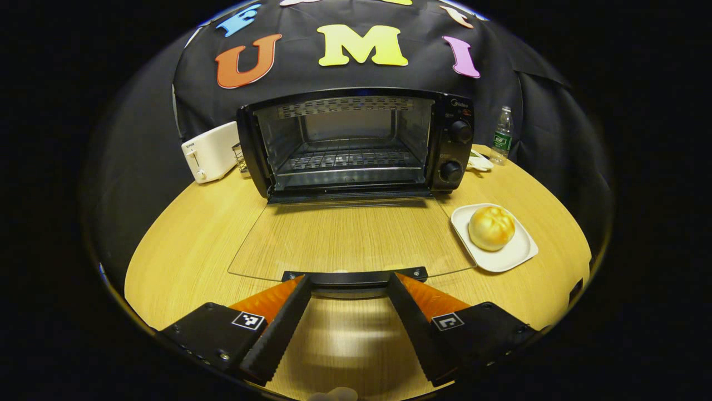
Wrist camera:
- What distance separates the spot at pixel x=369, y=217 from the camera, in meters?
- Approx. 0.251 meters.
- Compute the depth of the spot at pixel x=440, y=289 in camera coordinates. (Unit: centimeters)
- Approx. 14.9 centimeters.
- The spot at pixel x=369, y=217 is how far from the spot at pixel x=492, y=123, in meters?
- Approx. 0.834 meters.
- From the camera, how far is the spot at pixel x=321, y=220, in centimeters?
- Approx. 25.1 centimeters.
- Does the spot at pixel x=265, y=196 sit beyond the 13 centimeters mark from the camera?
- Yes.
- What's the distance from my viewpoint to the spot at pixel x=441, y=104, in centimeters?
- Approx. 17.3 centimeters.
